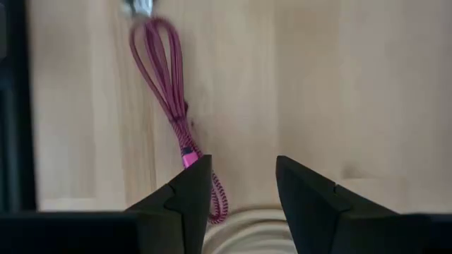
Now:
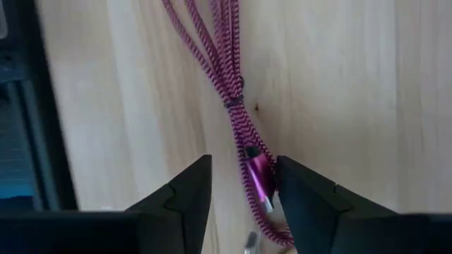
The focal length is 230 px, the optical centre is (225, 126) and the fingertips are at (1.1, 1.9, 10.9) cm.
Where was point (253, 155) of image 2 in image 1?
[186, 154]
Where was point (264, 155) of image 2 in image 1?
[195, 153]
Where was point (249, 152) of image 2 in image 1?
[184, 151]
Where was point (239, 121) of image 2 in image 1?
[180, 132]
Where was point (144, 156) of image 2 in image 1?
[104, 156]
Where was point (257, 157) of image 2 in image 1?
[189, 154]
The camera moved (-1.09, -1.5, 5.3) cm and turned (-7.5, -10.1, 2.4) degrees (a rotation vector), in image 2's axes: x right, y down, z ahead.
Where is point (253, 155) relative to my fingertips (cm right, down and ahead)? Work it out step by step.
Same point in image 1: (186, 154)
Lens distortion: small
Without the rotation = (186, 154) rotated by (7.5, 10.1, -2.4) degrees = (228, 124)
Shift in y = 124 - 155 = -31 px
Pixels from centre = 124 - 126 = -2 px
Depth = (focal length × move down - pixels from centre × move ahead) / shift = (230 × (-1.5) - (-2) × 5.3) / (-31) = (-345 - (-10.6)) / (-31) = -334.4 / (-31) = 10.8 cm
Right of the camera = (x - centre x) × depth / focal length = (253 - 225) × 10.8 / 230 = 1.3 cm
Down from the camera = (y - centre y) × depth / focal length = (155 - 126) × 10.8 / 230 = 1.4 cm
From the fingertips = (right, down, depth) - fingertips = (1.3, 1.4, 10.8) - (1.1, 1.9, 10.9) = (0.2, -0.5, -0.1) cm
Would the fingertips close on that exact spot? yes
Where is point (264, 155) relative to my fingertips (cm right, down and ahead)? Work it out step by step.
Same point in image 1: (195, 153)
Lens distortion: small
Without the rotation = (195, 153) rotated by (7.5, 10.1, -2.4) degrees = (236, 123)
Shift in y = 123 - 155 = -32 px
Pixels from centre = 123 - 126 = -3 px
Depth = (focal length × move down - pixels from centre × move ahead) / shift = (230 × (-1.5) - (-3) × 5.3) / (-32) = (-345 - (-15.9)) / (-32) = -329.1 / (-32) = 10.3 cm
Right of the camera = (x - centre x) × depth / focal length = (264 - 225) × 10.3 / 230 = 1.7 cm
Down from the camera = (y - centre y) × depth / focal length = (155 - 126) × 10.3 / 230 = 1.3 cm
From the fingertips = (right, down, depth) - fingertips = (1.7, 1.3, 10.3) - (1.1, 1.9, 10.9) = (0.6, -0.6, -0.6) cm
Would the fingertips close on that exact spot? yes
